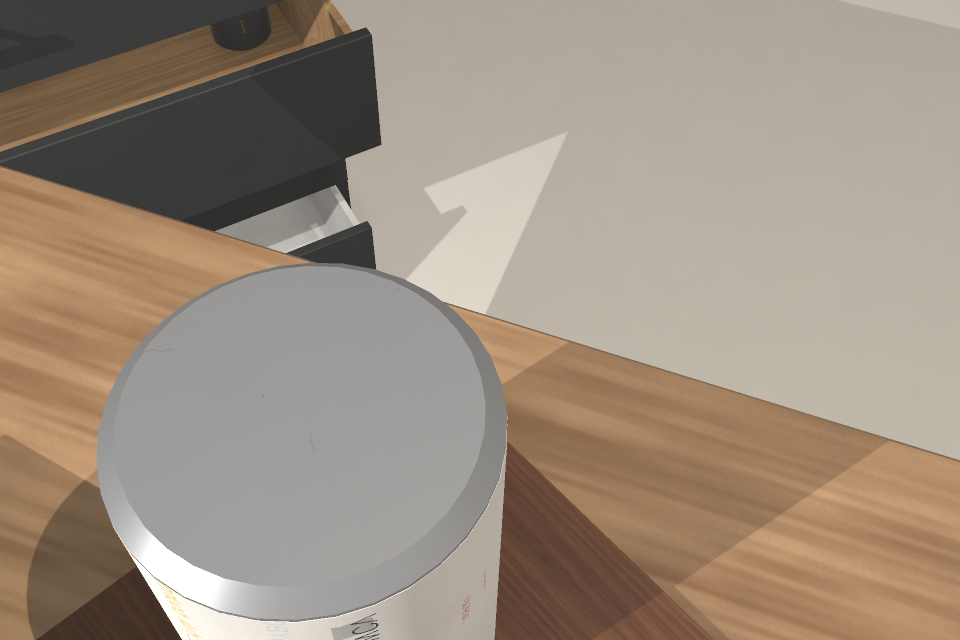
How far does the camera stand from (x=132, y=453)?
19.2 cm

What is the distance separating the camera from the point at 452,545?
18.6cm

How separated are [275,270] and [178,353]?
0.03 m

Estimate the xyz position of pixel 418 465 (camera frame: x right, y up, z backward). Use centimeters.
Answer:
(-1.1, -2.5, -19.1)

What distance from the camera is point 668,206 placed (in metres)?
1.49

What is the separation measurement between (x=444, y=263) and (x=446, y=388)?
1.23 meters

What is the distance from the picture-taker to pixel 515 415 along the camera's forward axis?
1.072 feet

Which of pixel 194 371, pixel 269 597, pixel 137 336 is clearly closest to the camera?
pixel 269 597

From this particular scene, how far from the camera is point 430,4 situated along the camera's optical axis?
1.72m

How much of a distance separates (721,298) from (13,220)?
3.702 ft

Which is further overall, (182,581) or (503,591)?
(503,591)

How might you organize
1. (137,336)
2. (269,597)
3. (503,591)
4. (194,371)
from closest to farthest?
(269,597) < (194,371) < (503,591) < (137,336)

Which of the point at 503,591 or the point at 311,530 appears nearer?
the point at 311,530

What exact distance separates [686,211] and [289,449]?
1.34 m

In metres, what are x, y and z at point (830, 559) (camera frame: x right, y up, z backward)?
(0.096, -0.066, -0.301)

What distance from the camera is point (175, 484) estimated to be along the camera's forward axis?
0.618ft

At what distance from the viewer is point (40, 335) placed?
0.34m

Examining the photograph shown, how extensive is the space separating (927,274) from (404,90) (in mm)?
766

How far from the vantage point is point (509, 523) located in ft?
1.00

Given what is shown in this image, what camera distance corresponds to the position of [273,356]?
0.20 meters

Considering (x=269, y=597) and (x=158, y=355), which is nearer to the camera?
(x=269, y=597)

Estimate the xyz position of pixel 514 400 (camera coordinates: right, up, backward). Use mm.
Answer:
(10, -24, -330)

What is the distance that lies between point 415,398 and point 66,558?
15.1 centimetres
